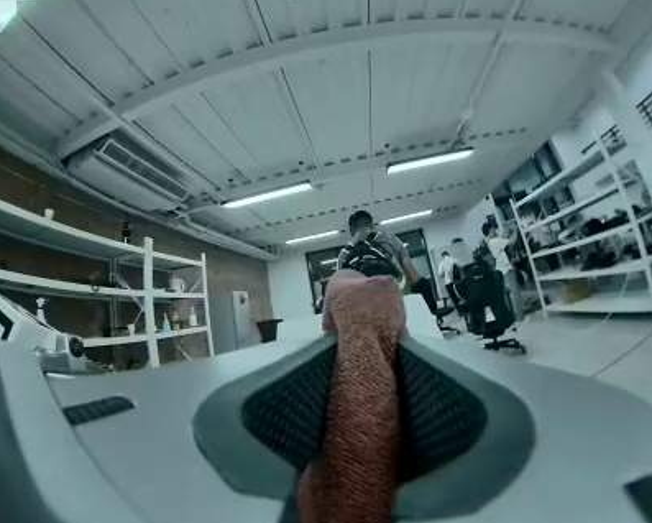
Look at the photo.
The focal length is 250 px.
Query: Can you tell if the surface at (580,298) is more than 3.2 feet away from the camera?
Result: Yes
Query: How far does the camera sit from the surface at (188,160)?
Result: 8.9 feet
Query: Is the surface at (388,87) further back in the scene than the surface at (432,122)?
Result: No
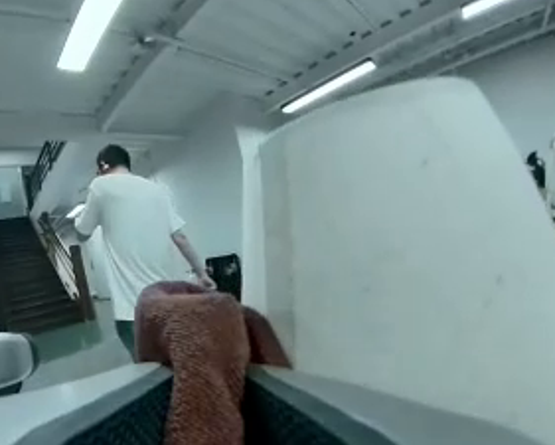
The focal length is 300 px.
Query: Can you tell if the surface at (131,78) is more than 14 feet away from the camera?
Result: No
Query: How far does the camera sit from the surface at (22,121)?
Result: 7.3 feet
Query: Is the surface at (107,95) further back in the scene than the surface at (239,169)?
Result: No
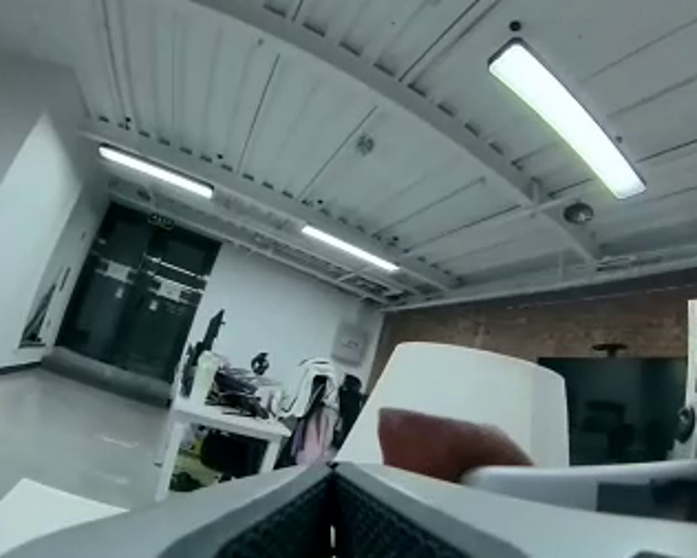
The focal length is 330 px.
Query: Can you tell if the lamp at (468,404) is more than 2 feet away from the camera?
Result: No
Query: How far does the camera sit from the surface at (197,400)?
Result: 4.9 feet
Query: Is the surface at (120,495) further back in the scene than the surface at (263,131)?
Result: No
